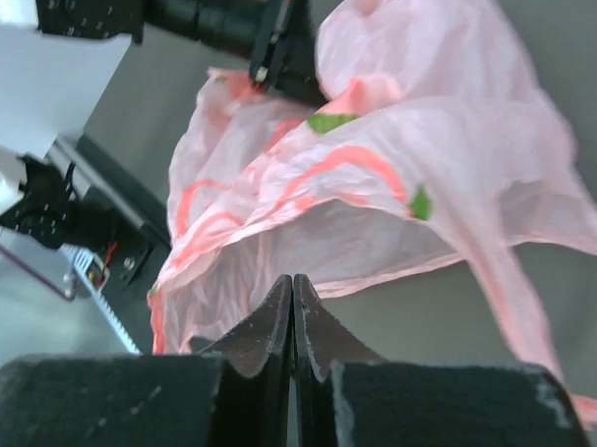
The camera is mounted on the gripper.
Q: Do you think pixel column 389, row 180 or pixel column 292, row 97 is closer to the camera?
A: pixel column 389, row 180
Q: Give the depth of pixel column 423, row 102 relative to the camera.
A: 20.6 cm
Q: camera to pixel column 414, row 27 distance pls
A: 27.0 cm
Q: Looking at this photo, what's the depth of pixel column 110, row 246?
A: 52.7 cm
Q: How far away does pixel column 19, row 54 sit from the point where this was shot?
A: 63.9 cm
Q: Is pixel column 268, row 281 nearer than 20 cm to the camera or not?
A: no
